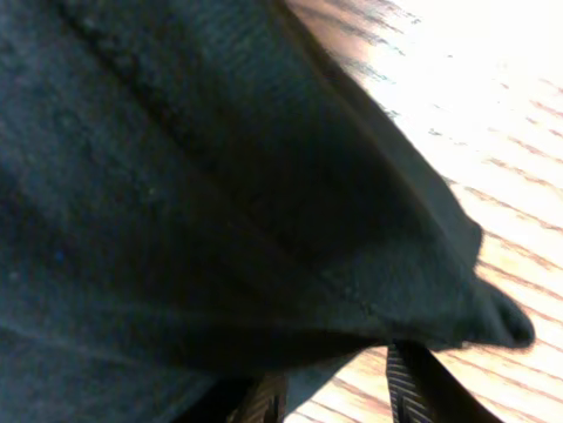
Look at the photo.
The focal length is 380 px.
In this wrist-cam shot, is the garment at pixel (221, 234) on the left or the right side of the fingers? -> left
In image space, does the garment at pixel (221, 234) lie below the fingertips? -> no
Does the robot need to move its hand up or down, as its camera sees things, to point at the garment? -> up
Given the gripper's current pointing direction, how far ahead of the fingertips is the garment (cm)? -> 0.8 cm
